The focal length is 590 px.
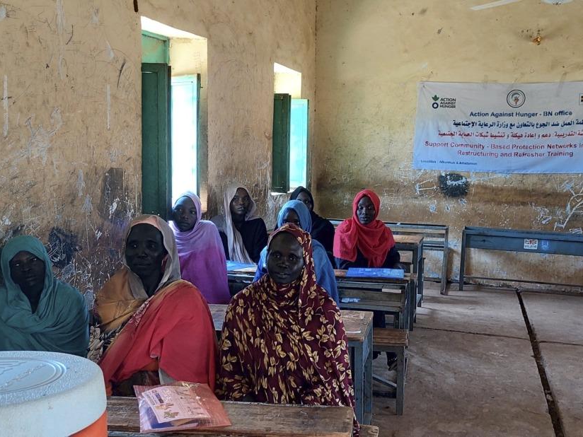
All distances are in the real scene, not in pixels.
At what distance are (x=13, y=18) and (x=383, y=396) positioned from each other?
289 centimetres

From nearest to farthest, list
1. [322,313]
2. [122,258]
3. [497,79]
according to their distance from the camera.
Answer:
[322,313], [122,258], [497,79]

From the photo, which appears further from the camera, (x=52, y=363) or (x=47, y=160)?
(x=47, y=160)

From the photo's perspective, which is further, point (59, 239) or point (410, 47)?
point (410, 47)

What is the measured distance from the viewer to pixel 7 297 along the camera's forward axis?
263 centimetres

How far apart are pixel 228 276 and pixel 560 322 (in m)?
3.47

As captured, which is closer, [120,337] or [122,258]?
[120,337]

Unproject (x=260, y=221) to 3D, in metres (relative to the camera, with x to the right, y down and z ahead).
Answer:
(-0.27, 0.03, 5.18)

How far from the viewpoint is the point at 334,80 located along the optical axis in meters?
7.77

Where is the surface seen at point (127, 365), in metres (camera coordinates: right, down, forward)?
(-0.64, 0.58, 2.37)

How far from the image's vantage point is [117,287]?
2.71 metres

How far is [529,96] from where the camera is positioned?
7128 mm

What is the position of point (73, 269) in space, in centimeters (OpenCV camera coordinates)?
(-116, 28, 324)

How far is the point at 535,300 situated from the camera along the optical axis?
22.2 ft

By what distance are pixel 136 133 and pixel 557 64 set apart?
5.39 meters

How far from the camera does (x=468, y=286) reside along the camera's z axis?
24.4ft

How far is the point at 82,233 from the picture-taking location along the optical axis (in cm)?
329

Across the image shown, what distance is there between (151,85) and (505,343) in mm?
3535

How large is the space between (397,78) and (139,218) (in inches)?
216

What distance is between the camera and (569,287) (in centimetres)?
721

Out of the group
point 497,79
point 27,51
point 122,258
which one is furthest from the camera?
point 497,79

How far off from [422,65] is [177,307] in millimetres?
5883

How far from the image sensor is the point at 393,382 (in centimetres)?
401
